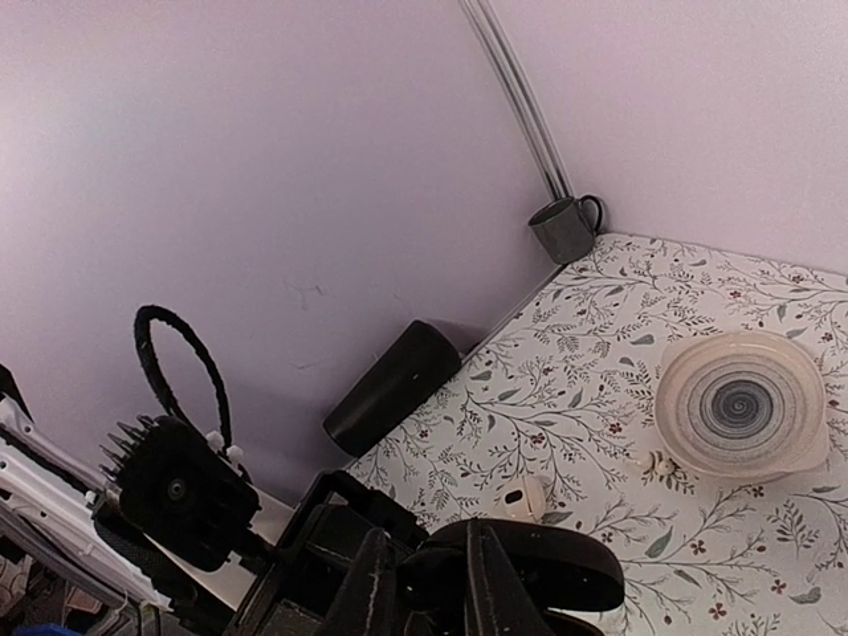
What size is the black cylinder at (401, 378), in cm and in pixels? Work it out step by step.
Actual size ≈ 21.1 cm
Edge pixels: (338, 443), (444, 336)
Size in the image = √((444 − 338)² + (443 − 336)²) = 151 px
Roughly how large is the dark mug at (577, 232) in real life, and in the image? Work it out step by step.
Actual size ≈ 10.0 cm
Edge pixels: (557, 200), (589, 251)
Size in the image = √((589 − 557)² + (251 − 200)²) = 60 px
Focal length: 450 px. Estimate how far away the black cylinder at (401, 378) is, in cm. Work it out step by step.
Distance from the camera = focal length × actual size ÷ size in the image = 450 × 21.1 ÷ 151 = 62.9 cm
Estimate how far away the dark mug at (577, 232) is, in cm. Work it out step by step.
Distance from the camera = focal length × actual size ÷ size in the image = 450 × 10.0 ÷ 60 = 75.0 cm
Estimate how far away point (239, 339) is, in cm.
56.6
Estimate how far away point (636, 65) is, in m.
0.486
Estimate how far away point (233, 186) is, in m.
0.516
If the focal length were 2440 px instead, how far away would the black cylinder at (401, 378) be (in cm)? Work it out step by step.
Distance from the camera = focal length × actual size ÷ size in the image = 2440 × 21.1 ÷ 151 = 341.0 cm
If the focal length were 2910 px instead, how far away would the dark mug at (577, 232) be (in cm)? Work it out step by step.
Distance from the camera = focal length × actual size ÷ size in the image = 2910 × 10.0 ÷ 60 = 485.0 cm
